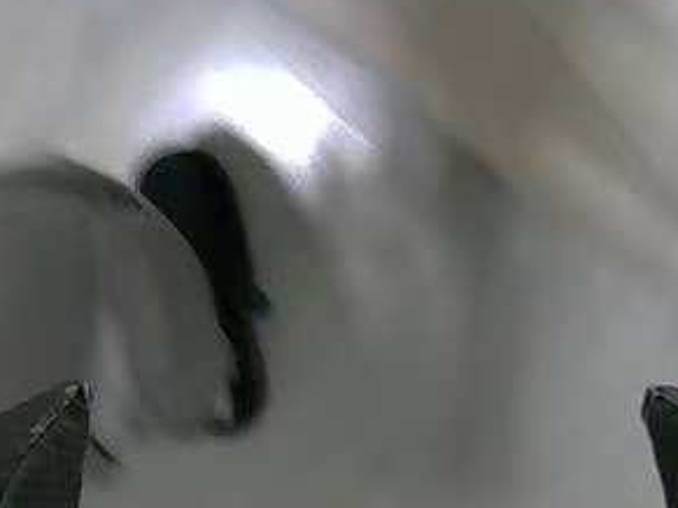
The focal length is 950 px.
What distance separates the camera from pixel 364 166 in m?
0.590

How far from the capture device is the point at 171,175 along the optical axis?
1.907 feet

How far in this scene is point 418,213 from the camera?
0.591 metres

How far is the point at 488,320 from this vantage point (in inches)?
23.33

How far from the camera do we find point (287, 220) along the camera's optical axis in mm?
592

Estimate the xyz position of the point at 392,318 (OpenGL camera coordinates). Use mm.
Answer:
(34, -40, -597)

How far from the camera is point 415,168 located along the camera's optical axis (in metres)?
0.588

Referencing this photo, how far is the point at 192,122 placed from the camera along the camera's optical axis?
1.938 ft

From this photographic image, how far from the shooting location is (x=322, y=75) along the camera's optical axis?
58.1 centimetres

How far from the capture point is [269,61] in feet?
1.913
